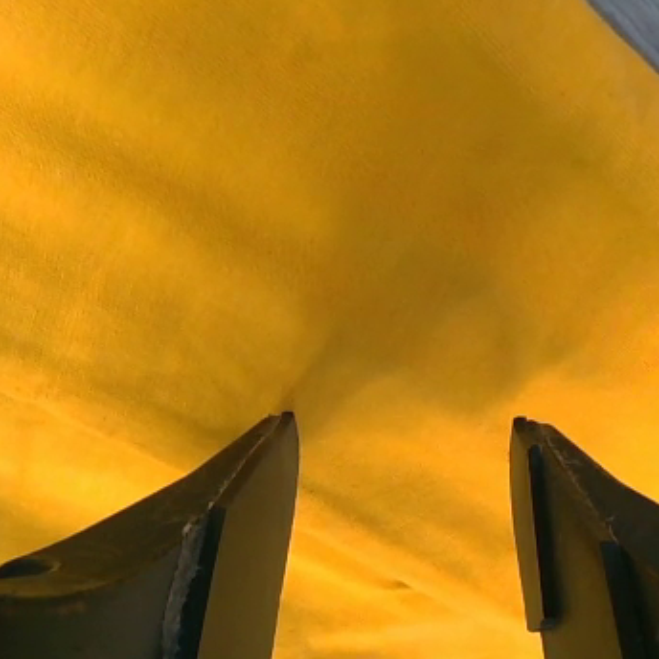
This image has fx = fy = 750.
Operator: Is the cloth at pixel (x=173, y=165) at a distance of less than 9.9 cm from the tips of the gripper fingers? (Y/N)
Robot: Y
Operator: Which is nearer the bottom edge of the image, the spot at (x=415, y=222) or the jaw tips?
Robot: the jaw tips
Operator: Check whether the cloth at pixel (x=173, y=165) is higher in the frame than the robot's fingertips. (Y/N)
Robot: Y
